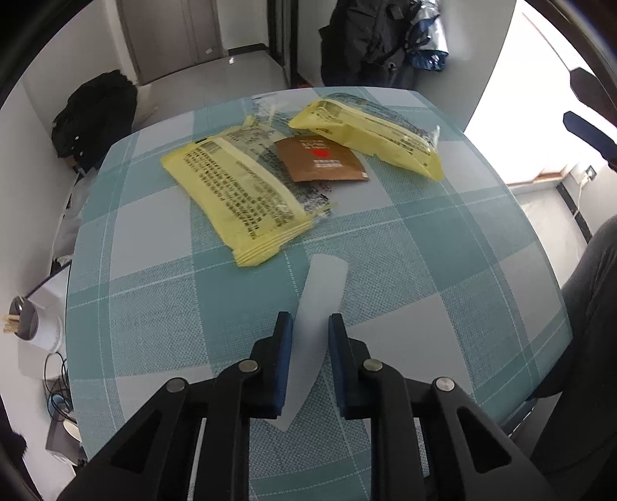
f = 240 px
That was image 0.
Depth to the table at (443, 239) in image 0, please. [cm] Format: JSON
{"answer_cm": 14.6}
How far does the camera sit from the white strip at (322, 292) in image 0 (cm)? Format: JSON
{"answer_cm": 12.4}
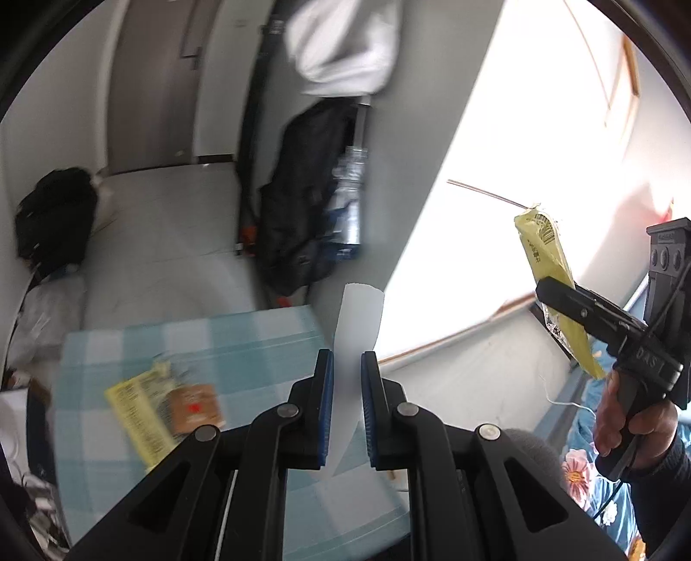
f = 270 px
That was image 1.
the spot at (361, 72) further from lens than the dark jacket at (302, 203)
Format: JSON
{"answer": false}
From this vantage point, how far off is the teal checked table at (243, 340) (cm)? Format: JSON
{"answer_cm": 34.7}
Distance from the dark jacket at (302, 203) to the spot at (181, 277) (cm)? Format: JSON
{"answer_cm": 72.9}
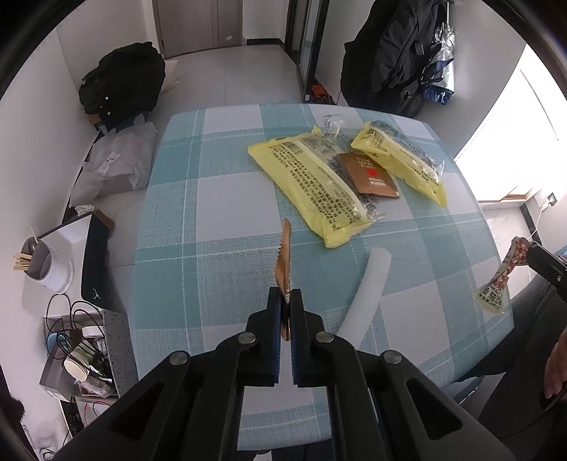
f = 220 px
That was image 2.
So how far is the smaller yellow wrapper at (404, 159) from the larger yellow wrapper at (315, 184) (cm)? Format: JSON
{"answer_cm": 12.5}
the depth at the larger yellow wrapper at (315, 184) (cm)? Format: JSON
{"answer_cm": 18.1}
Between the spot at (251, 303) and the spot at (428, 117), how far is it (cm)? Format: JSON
{"answer_cm": 58.8}
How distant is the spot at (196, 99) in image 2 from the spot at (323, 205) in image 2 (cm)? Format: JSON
{"answer_cm": 115.2}
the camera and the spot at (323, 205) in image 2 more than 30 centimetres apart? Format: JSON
{"answer": false}
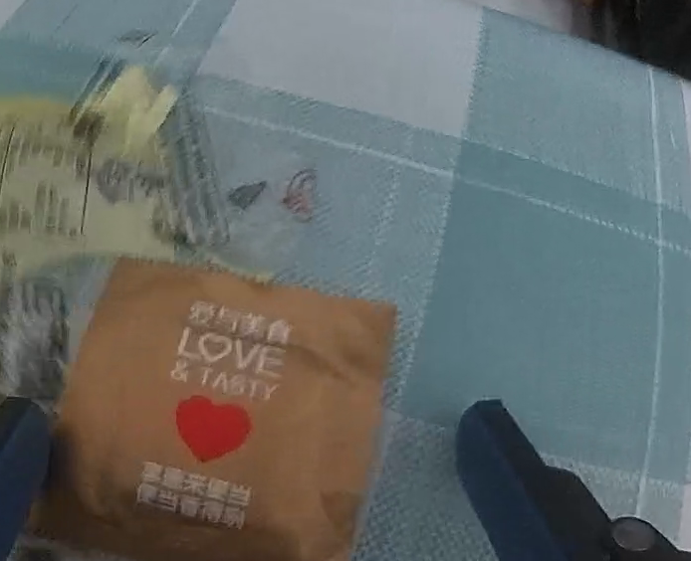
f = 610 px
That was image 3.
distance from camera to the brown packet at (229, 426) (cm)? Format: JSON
{"answer_cm": 9.4}
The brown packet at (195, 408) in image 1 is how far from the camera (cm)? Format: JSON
{"answer_cm": 24.9}
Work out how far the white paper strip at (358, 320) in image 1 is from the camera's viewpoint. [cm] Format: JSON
{"answer_cm": 11.8}
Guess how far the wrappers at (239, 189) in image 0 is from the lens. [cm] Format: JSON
{"answer_cm": 13.7}
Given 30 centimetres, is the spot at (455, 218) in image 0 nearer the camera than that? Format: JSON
{"answer": true}
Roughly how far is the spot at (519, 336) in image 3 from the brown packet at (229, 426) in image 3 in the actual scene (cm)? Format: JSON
{"answer_cm": 6.0}
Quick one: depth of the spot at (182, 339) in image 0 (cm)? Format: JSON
{"answer_cm": 11.4}
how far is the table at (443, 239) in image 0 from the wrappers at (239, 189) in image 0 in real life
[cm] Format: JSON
{"answer_cm": 14.0}
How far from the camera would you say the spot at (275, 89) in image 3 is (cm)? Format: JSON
{"answer_cm": 14.2}
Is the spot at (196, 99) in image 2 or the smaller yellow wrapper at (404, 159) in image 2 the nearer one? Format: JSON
{"answer": "smaller yellow wrapper at (404, 159) in image 2"}
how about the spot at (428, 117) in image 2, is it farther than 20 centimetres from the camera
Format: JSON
{"answer": true}
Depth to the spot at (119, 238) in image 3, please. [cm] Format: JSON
{"answer_cm": 10.7}
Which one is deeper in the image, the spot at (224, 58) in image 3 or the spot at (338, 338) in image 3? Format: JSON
{"answer": "spot at (224, 58) in image 3"}
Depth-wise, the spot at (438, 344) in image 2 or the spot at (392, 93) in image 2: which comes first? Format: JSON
{"answer": "spot at (438, 344) in image 2"}
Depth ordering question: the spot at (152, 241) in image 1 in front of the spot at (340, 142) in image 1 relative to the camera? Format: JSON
{"answer": false}
